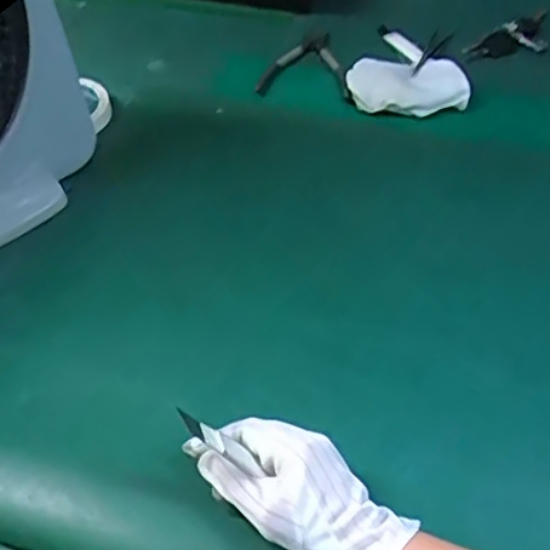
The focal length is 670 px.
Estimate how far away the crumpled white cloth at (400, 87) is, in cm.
74.4
